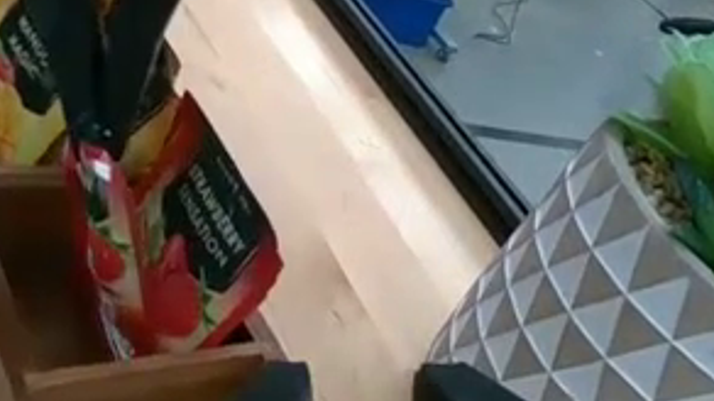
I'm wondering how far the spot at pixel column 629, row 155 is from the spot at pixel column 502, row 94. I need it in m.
I'd say 2.75 m.

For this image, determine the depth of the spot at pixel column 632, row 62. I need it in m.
3.94 m from the camera.

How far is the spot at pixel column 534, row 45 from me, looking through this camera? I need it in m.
Somewhere near 3.50 m.

